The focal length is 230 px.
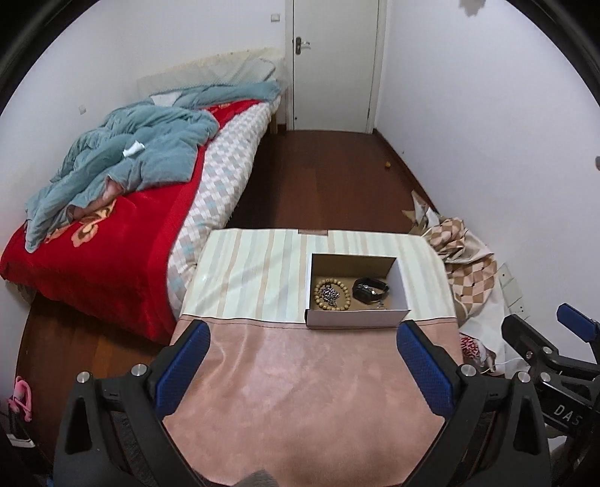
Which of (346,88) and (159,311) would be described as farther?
(346,88)

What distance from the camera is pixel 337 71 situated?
5.547 feet

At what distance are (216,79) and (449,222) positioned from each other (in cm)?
222.1

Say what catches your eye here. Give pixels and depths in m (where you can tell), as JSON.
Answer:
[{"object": "table", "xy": [300, 382], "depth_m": 0.347}, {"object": "bed", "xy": [113, 210], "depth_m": 0.570}, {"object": "small open cardboard box", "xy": [356, 318], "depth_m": 0.382}, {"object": "wooden bead bracelet", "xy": [320, 300]}, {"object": "striped cloth", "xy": [255, 270], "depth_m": 0.494}, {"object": "black watch", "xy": [369, 290], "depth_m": 0.429}]

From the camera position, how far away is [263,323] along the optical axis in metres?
0.417

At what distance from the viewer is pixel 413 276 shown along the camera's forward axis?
488 millimetres

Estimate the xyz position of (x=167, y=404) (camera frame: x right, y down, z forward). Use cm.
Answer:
(-5.0, 5.6, 6.1)

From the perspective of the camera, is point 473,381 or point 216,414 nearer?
point 473,381

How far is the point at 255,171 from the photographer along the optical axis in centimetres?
162.3

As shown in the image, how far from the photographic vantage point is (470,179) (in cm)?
89.0

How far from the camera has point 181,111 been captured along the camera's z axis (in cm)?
85.2

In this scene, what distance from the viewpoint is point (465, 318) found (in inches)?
26.68

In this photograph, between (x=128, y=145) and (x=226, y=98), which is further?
(x=226, y=98)

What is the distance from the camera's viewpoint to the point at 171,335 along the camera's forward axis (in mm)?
523

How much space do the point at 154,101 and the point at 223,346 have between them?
7.690 feet

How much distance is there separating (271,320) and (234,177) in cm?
53.8

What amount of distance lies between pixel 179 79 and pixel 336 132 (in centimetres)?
175.7

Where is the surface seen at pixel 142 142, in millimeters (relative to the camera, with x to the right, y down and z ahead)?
(-684, -483, 721)
